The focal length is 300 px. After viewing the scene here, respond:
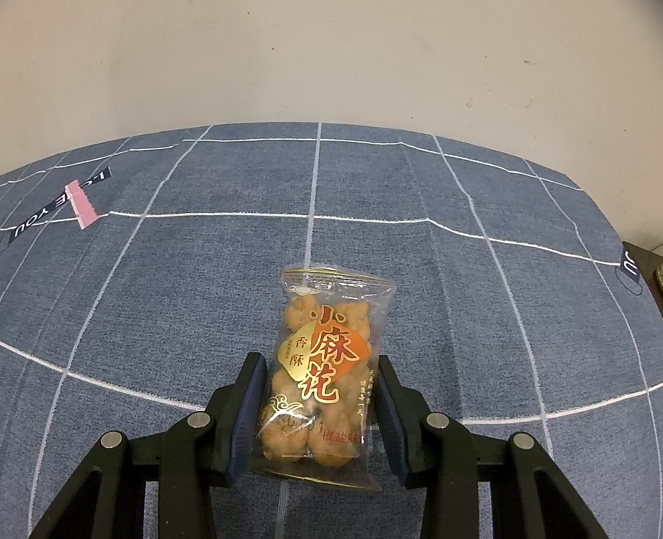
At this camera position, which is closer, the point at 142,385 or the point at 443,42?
the point at 142,385

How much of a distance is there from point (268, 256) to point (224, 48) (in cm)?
25.1

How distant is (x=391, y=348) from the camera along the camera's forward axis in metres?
0.13

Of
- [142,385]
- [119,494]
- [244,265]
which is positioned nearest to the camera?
[119,494]

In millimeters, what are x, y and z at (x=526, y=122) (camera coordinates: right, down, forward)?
(233, -178, 274)

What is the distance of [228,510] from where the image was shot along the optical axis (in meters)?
0.08

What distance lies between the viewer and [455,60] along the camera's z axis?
0.791 feet

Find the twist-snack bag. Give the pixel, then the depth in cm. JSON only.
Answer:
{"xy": [326, 371], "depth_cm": 10.2}

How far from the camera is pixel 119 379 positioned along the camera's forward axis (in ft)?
0.36

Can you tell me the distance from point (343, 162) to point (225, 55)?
18.4 cm

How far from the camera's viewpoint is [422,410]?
0.262ft

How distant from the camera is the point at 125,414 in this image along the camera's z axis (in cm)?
9.9

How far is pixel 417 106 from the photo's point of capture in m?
0.28

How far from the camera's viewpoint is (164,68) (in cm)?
24.9

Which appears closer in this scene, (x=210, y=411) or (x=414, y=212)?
(x=210, y=411)

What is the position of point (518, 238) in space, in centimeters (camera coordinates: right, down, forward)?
(14.1, -2.5, 19.5)

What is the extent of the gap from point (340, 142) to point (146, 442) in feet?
0.90

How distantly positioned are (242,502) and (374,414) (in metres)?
0.06
